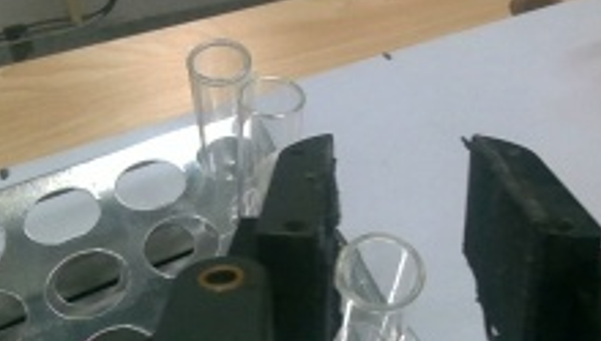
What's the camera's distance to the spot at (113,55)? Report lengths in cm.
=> 35.7
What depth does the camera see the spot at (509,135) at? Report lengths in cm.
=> 29.2
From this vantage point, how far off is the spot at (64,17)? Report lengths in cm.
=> 154.9
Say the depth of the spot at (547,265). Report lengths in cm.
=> 7.6
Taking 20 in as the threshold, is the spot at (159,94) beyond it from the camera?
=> no
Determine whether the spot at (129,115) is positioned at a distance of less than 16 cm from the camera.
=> no
